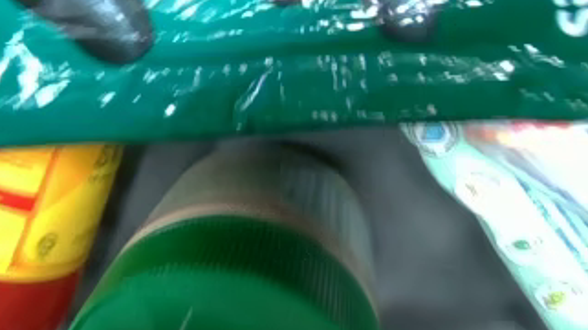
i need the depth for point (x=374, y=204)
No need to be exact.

19 cm, roughly.

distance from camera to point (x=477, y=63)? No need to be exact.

10 cm, roughly.

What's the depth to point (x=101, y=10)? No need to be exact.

Approximately 11 cm.

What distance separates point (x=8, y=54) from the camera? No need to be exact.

Close to 11 cm.

